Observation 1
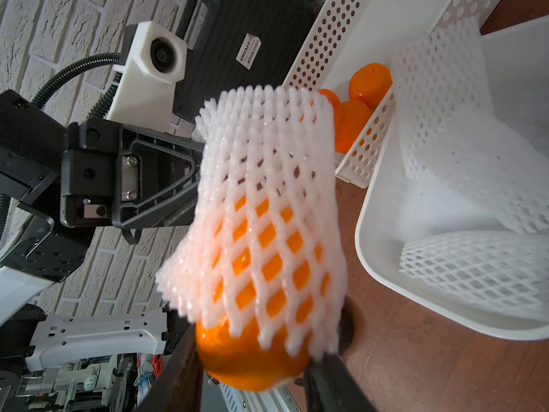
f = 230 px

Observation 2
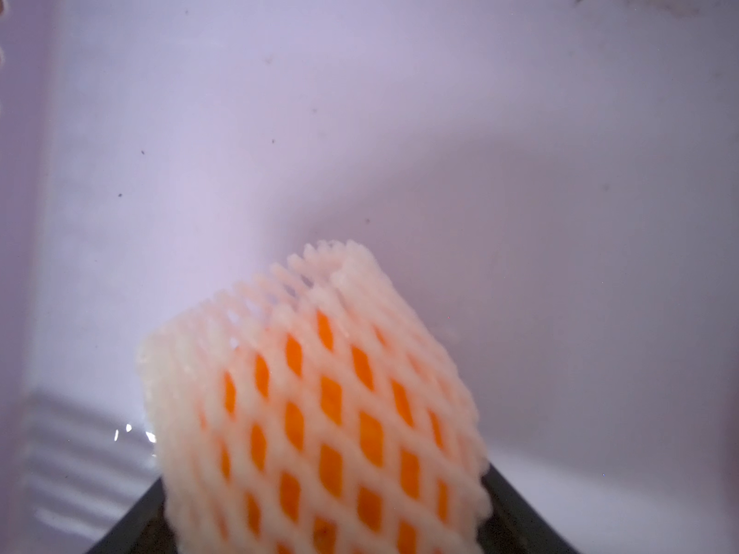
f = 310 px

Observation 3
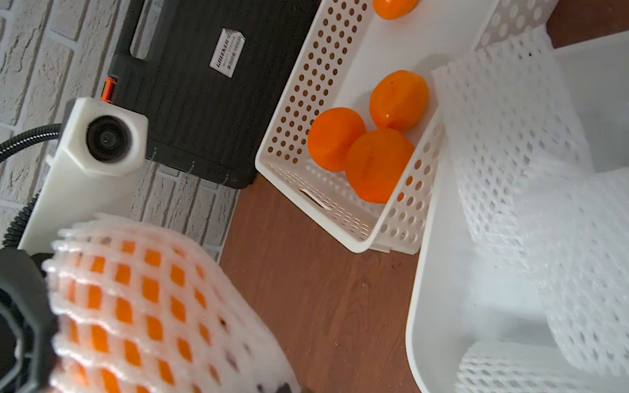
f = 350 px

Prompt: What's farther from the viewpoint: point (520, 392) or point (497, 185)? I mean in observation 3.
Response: point (497, 185)

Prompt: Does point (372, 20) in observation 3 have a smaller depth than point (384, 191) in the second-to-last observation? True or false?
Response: False

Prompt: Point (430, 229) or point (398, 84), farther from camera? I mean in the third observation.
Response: point (398, 84)

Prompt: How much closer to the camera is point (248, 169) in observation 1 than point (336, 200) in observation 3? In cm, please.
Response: 35.6

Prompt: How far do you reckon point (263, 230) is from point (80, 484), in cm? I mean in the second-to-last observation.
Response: 11.9

